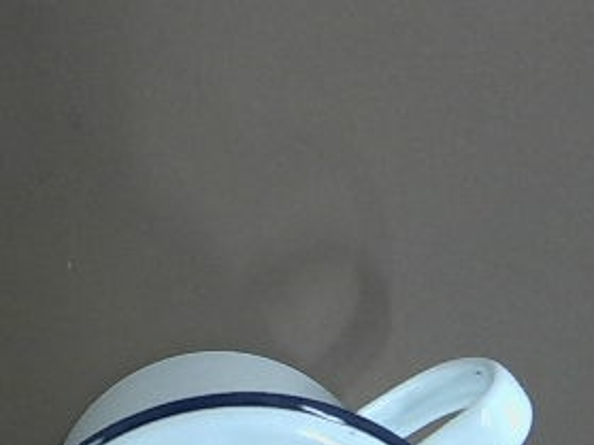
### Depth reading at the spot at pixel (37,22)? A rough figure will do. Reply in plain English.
About 0.27 metres from the camera.

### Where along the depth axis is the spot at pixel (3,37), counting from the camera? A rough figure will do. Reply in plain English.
0.27 metres from the camera.

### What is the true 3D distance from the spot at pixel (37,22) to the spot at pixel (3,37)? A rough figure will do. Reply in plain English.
approx 0.01 metres

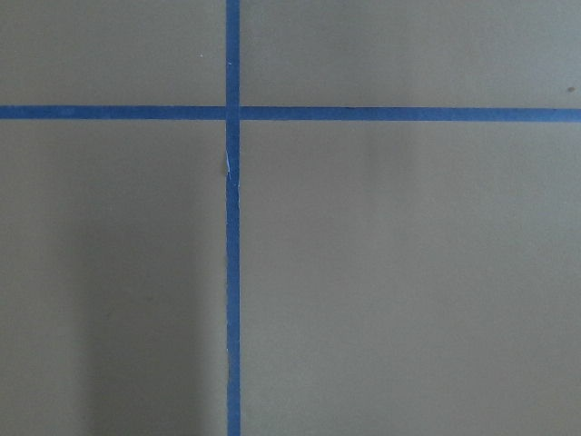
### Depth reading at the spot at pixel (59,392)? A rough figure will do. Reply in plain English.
About 0.31 metres from the camera.

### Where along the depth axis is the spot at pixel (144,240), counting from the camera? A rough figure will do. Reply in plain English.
0.31 metres from the camera.

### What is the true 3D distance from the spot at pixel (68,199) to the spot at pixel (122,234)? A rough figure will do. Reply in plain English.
approx 0.05 metres

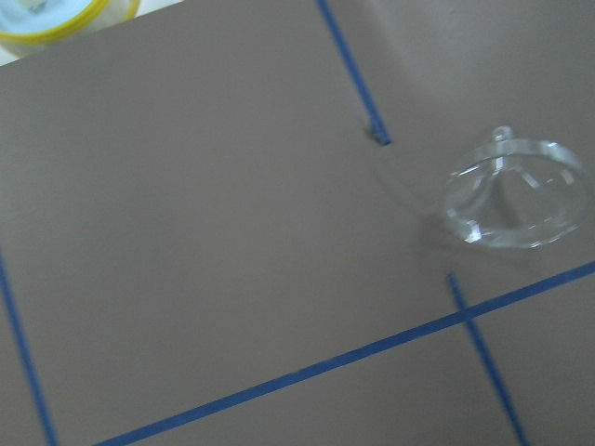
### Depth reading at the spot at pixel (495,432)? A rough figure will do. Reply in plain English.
About 0.36 metres from the camera.

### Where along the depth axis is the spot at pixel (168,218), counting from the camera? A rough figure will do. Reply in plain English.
0.40 metres from the camera.

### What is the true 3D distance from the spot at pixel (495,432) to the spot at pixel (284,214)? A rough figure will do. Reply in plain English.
approx 0.26 metres

